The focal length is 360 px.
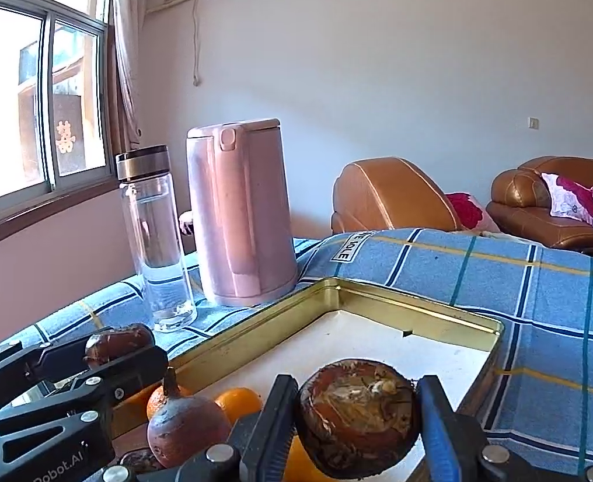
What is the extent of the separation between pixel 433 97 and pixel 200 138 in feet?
7.761

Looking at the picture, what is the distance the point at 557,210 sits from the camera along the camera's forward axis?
1825 millimetres

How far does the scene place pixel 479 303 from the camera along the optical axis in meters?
0.350

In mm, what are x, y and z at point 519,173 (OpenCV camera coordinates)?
(1570, -543, 2200)

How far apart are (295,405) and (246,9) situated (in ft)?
8.909

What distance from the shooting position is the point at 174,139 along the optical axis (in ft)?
8.014

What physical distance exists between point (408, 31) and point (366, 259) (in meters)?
2.416

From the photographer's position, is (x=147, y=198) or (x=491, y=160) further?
(x=491, y=160)

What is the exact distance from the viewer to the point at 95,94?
1.857m

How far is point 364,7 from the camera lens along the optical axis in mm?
2140

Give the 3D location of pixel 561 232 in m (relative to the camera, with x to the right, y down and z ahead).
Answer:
(1.476, -0.100, 1.627)

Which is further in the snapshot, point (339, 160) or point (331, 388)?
point (339, 160)

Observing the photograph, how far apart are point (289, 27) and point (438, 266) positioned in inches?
93.97

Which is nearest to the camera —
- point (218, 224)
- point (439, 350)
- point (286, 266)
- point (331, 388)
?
point (331, 388)

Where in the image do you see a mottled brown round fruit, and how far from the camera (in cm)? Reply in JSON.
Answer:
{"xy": [359, 419], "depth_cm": 9.2}

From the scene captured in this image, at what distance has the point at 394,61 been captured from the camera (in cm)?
225.0

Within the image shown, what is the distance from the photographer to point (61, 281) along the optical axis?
4.620 ft

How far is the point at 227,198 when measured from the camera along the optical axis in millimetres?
360
